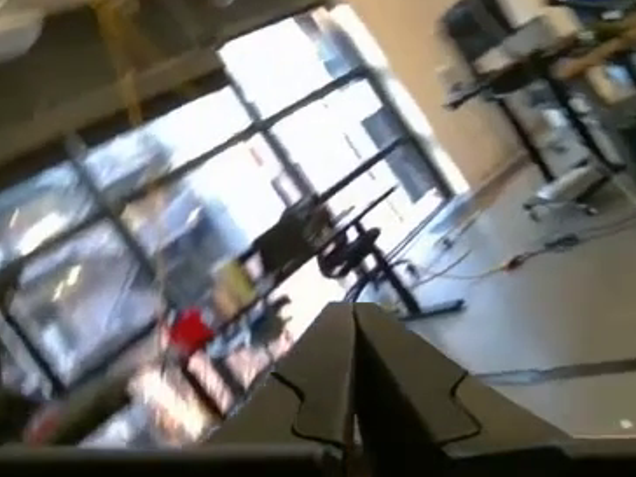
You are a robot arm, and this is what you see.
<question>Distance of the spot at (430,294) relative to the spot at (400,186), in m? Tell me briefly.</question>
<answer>I get 1.38 meters.</answer>
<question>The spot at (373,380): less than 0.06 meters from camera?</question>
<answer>no</answer>
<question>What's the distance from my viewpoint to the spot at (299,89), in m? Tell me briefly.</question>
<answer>Its depth is about 4.68 meters.</answer>
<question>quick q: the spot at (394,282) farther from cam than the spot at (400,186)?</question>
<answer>no</answer>
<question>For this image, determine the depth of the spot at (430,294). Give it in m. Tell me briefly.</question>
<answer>Roughly 3.87 meters from the viewpoint.</answer>
